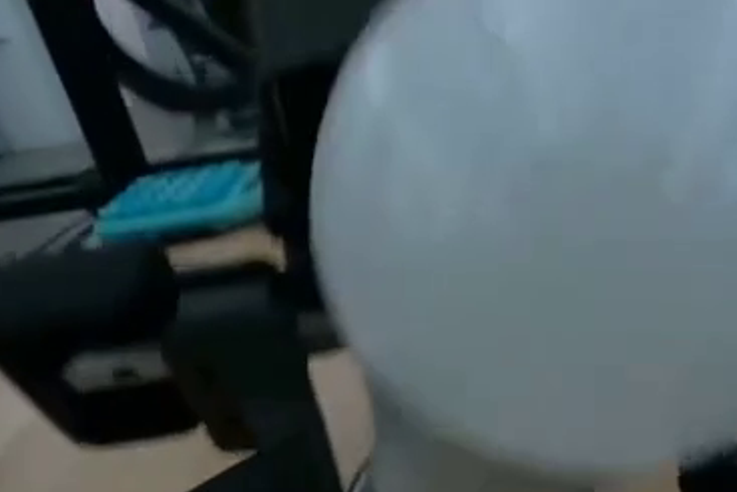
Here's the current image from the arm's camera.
Measure the sideways offset of the white globe from the jaws.
Answer: Right 0.004 m
